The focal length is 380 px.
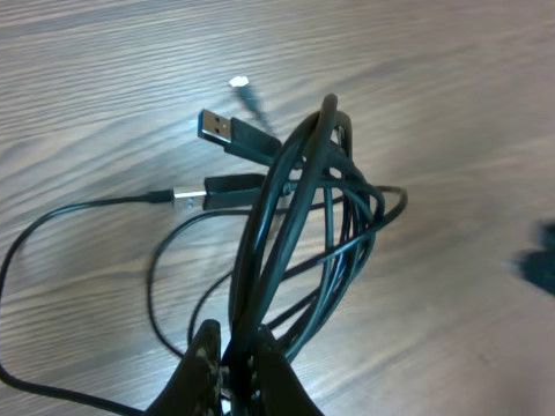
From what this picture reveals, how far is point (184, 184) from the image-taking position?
1.077ft

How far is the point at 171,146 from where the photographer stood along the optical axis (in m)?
0.32

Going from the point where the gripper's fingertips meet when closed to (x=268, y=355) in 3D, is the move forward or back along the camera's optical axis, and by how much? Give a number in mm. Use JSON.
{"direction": "back", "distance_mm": 21}

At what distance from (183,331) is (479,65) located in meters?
0.41

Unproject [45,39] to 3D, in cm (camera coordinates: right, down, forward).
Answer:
(-19.0, -13.8, 29.0)

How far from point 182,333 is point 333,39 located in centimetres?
31.0

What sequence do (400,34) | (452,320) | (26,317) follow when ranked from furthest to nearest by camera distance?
(452,320)
(400,34)
(26,317)

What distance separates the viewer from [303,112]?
359 mm

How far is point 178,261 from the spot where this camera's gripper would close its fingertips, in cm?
24.8

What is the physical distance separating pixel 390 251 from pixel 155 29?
12.04 inches

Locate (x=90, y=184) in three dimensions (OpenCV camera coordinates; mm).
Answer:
(-158, -20, 304)

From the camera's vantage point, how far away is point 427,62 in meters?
0.40

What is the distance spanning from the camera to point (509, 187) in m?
0.43

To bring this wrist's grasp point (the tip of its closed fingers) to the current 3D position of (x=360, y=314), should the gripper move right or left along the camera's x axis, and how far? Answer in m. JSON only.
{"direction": "right", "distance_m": 0.092}

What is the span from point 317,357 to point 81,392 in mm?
218

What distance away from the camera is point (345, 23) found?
0.37 meters

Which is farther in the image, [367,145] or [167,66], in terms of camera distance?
[367,145]

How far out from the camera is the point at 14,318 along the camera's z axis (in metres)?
0.29

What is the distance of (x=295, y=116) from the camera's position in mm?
357

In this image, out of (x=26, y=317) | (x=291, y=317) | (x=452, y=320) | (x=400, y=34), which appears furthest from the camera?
(x=452, y=320)

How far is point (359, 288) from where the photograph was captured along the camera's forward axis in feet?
1.26

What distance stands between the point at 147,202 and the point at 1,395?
20.0 centimetres

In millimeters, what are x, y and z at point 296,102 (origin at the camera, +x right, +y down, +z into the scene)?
(17, -100, 357)

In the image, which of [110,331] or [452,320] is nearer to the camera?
[110,331]

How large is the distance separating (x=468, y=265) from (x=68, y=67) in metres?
0.44

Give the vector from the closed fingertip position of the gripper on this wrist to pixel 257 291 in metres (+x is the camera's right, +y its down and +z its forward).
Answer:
(0.005, -0.014, -0.004)

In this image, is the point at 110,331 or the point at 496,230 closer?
the point at 110,331
